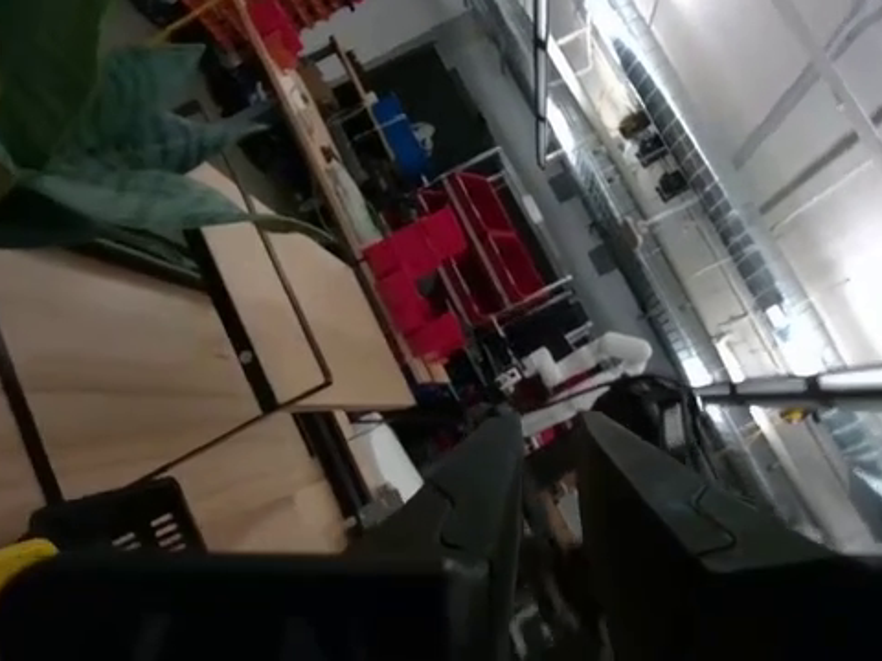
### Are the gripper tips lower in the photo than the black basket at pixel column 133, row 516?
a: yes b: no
b

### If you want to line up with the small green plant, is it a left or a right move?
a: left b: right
a

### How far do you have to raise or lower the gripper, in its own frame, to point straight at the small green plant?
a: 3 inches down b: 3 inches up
b

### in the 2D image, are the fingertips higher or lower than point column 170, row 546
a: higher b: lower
a

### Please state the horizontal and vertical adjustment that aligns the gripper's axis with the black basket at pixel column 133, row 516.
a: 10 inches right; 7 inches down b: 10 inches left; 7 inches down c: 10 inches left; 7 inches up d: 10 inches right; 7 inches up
b

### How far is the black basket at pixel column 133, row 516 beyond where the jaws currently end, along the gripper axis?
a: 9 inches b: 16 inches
a

